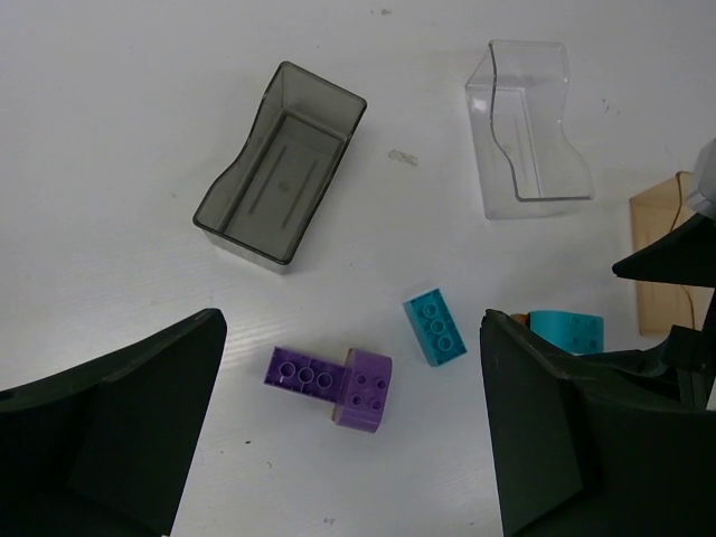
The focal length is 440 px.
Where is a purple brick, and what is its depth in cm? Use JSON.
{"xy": [361, 403], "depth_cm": 33.8}
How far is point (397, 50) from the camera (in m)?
0.461
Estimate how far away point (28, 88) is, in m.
0.384
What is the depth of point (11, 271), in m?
0.355
